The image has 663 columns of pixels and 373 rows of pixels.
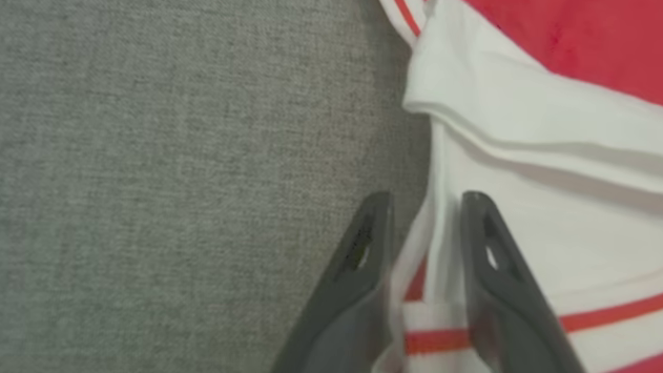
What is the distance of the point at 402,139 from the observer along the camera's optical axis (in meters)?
0.145

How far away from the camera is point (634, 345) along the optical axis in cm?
12.3

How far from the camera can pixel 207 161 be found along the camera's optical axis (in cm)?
13.5

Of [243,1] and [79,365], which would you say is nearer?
[79,365]

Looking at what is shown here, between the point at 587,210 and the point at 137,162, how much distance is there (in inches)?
4.57

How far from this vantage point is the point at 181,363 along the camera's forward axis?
0.121 meters

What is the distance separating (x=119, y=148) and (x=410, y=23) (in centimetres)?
8.5

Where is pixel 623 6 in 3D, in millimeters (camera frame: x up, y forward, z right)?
(67, 173, 107)

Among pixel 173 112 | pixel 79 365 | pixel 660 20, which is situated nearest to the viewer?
pixel 79 365

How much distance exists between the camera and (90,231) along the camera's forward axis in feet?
0.416

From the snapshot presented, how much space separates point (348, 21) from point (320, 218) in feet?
0.204

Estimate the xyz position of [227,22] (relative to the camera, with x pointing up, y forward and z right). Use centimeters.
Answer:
(4.6, 15.0, -2.9)

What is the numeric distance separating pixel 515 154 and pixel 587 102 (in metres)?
0.026

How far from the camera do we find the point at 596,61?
0.160 m

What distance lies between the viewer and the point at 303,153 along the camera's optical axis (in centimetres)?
14.0

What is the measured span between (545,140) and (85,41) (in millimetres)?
121

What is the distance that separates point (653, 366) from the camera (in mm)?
124

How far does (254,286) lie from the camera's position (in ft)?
0.419

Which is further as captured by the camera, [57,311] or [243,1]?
[243,1]

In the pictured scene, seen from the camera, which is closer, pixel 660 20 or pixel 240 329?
pixel 240 329

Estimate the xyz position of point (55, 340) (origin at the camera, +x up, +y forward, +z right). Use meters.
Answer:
(-0.033, 0.119, -0.059)

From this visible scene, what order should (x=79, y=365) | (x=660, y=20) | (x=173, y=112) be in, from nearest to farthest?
(x=79, y=365), (x=173, y=112), (x=660, y=20)

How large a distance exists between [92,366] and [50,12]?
91 mm
